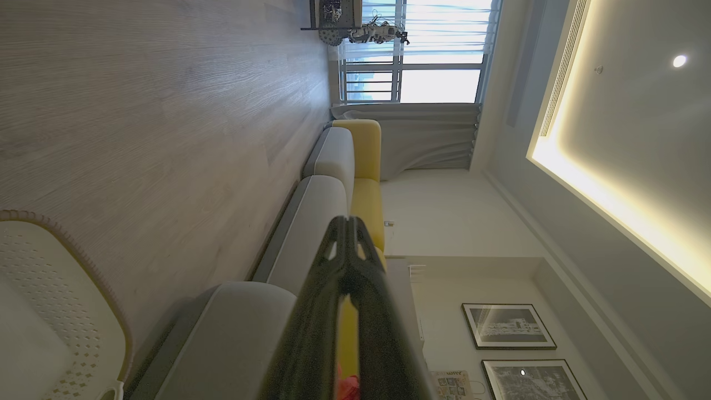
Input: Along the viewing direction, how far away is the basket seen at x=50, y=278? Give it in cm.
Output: Estimated at 33.0cm.
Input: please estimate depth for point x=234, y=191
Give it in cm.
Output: That's 104.5cm.
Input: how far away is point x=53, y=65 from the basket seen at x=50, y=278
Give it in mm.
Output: They're about 341mm apart.
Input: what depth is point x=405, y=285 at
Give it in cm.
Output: About 220.7cm.
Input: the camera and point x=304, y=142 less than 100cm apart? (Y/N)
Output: N
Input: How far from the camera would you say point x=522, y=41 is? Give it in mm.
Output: Close to 3392mm.
